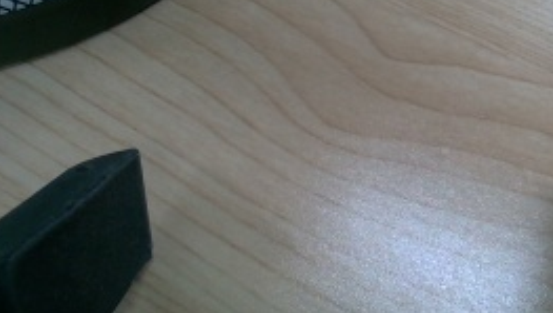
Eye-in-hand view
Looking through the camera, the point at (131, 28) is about 12.4 cm away.
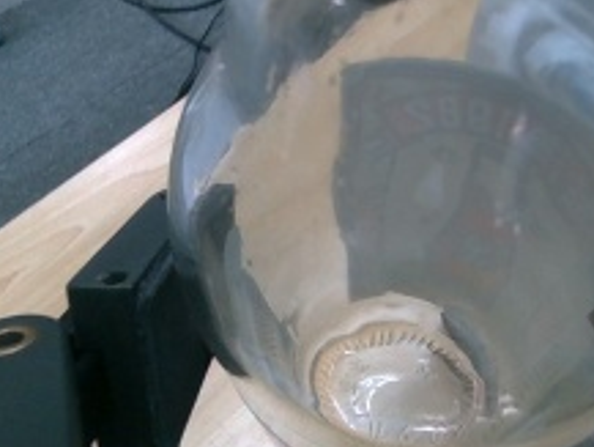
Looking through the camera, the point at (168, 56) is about 145.9 cm away.
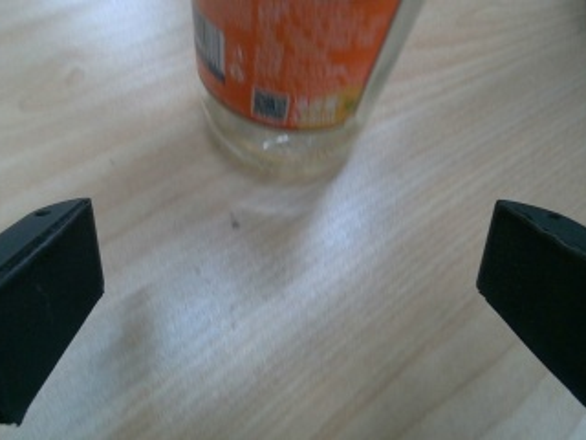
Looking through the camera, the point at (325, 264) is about 13.3 cm away.
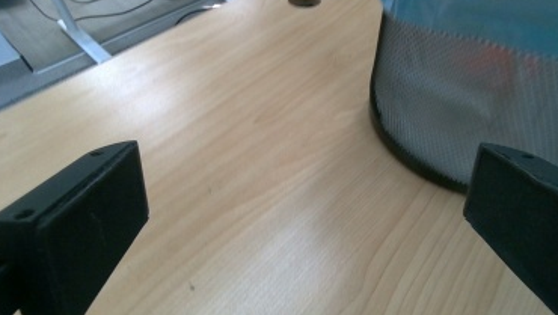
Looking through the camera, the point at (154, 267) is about 23.4 cm away.
